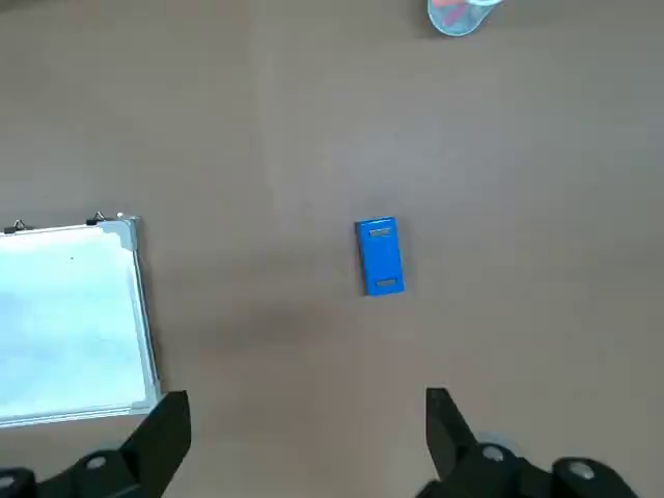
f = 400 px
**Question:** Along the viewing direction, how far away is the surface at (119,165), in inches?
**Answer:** about 22.8 inches

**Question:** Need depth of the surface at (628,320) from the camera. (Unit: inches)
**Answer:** about 24.1 inches

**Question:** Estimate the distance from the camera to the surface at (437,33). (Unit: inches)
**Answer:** about 22.2 inches

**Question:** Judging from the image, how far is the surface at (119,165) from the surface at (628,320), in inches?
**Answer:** about 31.4 inches

